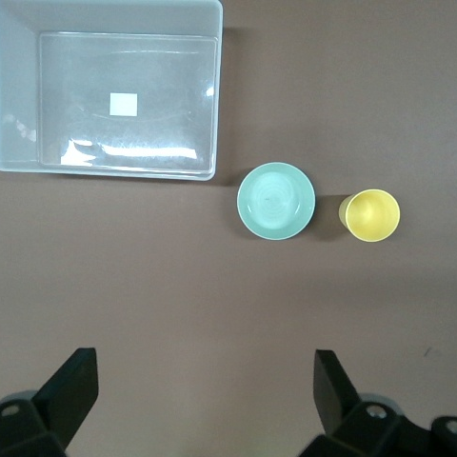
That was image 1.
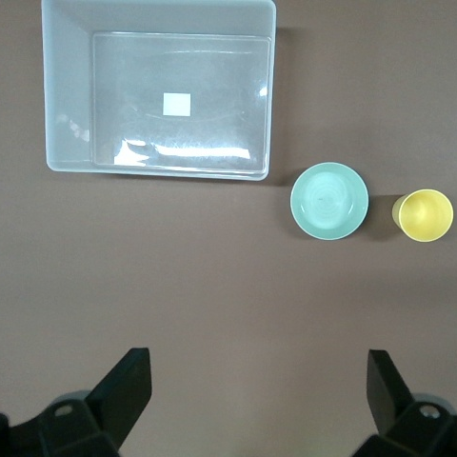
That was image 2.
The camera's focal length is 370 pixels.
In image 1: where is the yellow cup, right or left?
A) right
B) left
A)
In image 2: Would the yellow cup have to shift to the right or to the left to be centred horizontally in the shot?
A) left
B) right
A)
